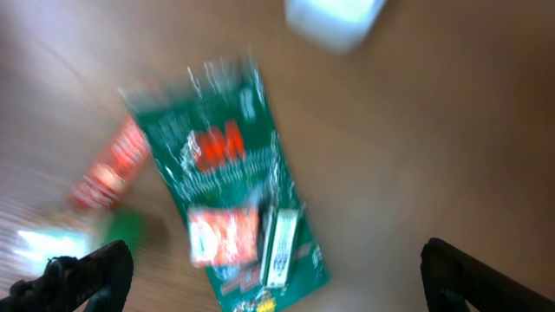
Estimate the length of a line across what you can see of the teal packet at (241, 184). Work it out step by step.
Physical span ≈ 13.2 cm
Opposite edges: (177, 208), (287, 169)
Span in pixels = sqrt((287 - 177)^2 + (208 - 169)^2) = 117 px
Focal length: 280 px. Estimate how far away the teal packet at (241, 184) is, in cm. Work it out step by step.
Distance = focal length * physical span / span in pixels = 280 * 13.2 / 117 = 31.6 cm
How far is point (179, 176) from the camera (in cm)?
30.7
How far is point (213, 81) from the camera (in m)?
0.32
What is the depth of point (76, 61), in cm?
28.6
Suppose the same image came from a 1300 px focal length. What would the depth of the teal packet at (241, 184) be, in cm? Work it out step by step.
Distance = focal length * physical span / span in pixels = 1300 * 13.2 / 117 = 146.7 cm
